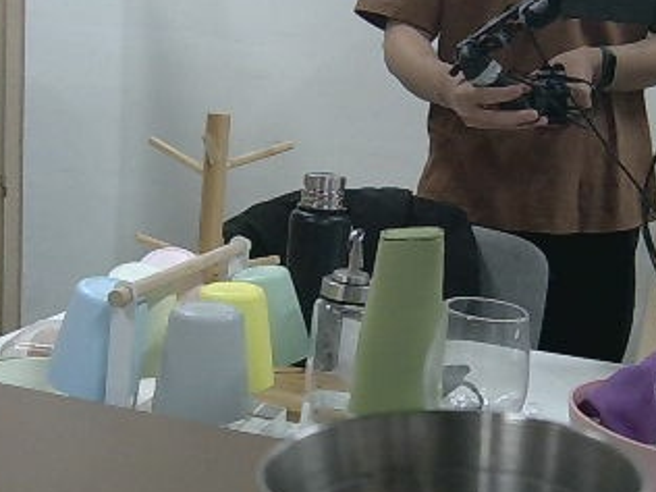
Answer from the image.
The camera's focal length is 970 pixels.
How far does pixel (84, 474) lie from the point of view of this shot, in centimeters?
57.4 cm

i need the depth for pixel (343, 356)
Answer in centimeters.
83.0 cm

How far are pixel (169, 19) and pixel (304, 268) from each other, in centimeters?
168.9 cm

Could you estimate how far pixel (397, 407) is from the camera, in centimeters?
72.7 cm

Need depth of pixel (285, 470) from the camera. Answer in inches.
10.0 in

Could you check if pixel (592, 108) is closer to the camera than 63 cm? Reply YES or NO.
NO

